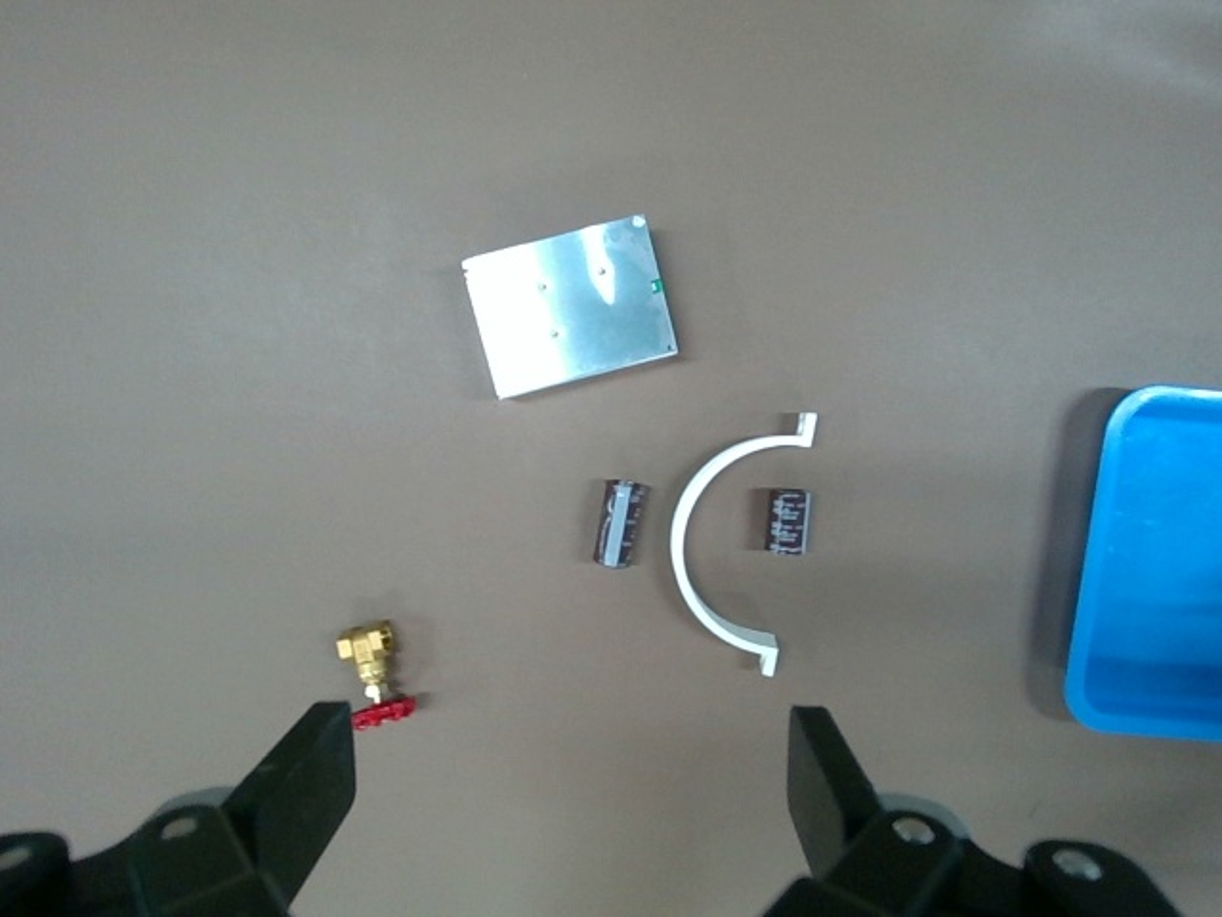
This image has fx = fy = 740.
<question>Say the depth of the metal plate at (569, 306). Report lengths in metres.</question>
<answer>~0.515 m</answer>
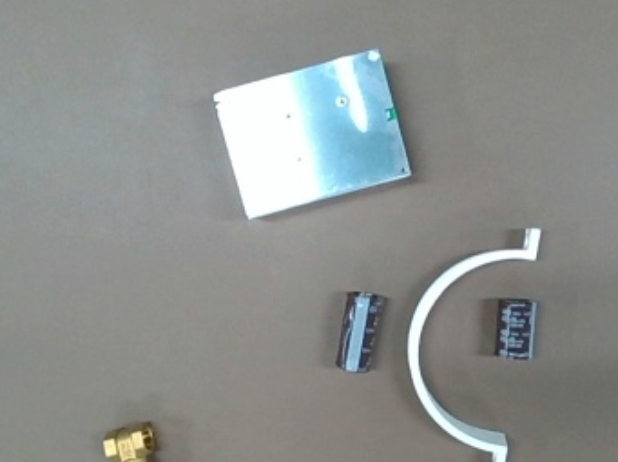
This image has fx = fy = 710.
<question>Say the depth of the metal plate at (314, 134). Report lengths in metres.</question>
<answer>~0.535 m</answer>
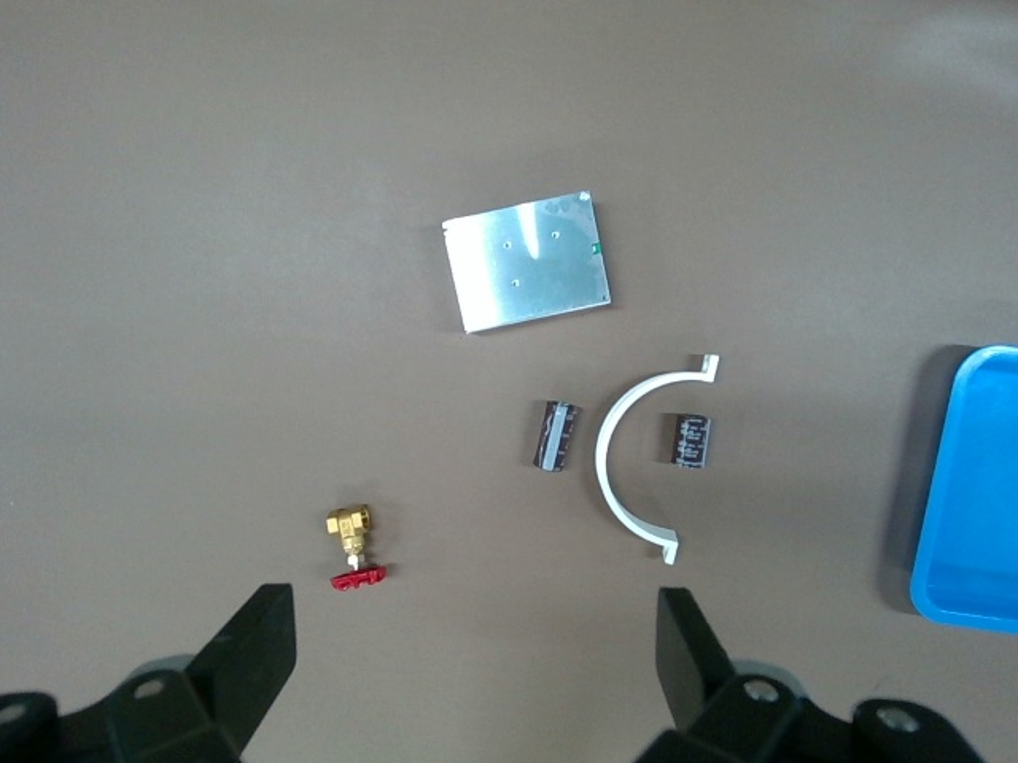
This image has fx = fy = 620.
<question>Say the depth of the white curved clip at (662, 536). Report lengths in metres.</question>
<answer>~0.575 m</answer>
